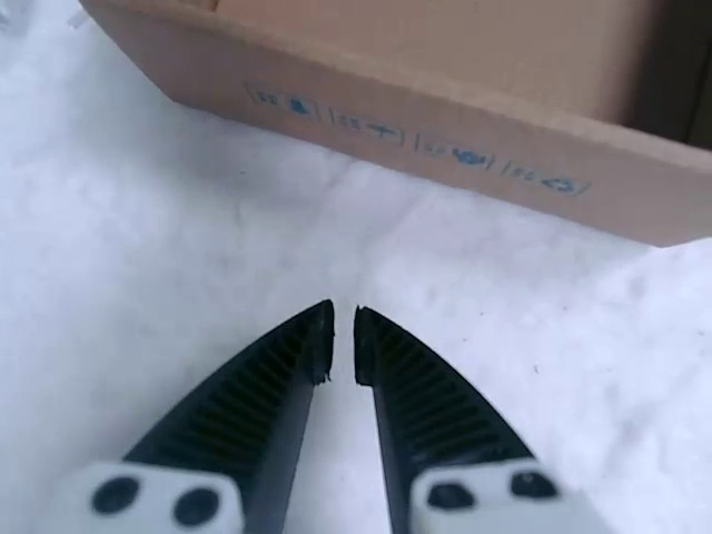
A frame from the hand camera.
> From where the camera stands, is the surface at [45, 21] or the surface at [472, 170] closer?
the surface at [472, 170]
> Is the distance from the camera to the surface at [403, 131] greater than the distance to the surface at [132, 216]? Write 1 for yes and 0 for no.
0
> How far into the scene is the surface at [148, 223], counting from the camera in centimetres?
15.9 cm
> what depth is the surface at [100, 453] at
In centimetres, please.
14.7 cm
